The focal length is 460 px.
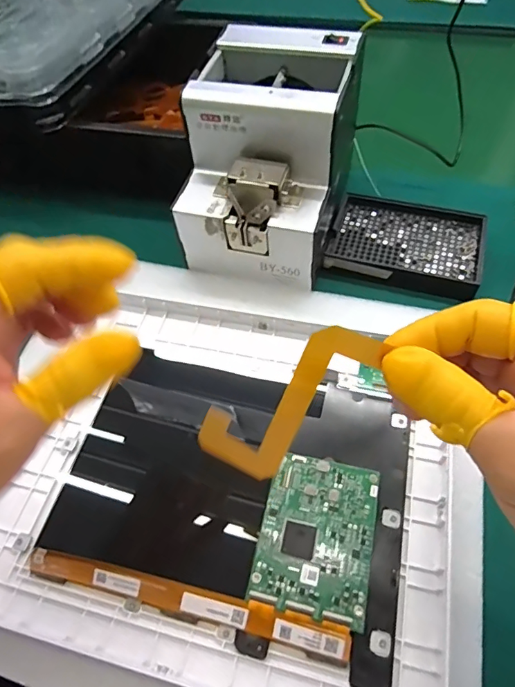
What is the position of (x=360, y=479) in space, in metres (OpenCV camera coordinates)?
(0.070, 0.092, 0.308)

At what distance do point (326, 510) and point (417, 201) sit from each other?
0.332 meters

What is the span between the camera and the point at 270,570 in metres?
0.281

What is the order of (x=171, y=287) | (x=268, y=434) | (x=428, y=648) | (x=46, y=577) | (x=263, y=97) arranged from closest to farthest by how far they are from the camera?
(x=268, y=434)
(x=428, y=648)
(x=46, y=577)
(x=263, y=97)
(x=171, y=287)

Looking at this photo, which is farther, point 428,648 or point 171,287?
point 171,287

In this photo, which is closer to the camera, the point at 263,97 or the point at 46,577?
the point at 46,577

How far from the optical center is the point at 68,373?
17.3 cm

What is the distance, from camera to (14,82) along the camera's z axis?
42.1 centimetres

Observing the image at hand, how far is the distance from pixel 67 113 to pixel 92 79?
0.060m

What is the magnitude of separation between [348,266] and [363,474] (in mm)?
199

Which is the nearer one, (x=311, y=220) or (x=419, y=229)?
(x=311, y=220)

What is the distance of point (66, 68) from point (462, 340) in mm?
472

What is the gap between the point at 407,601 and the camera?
10.91 inches

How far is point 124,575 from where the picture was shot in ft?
0.936

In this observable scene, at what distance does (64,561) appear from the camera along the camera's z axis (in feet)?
0.961

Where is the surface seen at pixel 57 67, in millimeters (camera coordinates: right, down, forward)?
(-194, -269, 445)

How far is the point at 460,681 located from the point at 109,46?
0.634 m

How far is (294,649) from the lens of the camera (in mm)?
263

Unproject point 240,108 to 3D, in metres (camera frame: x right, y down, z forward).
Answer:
(-0.013, -0.179, 0.348)

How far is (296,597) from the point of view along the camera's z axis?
0.273 metres

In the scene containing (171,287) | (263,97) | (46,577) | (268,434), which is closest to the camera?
(268,434)

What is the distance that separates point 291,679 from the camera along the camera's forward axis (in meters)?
0.260
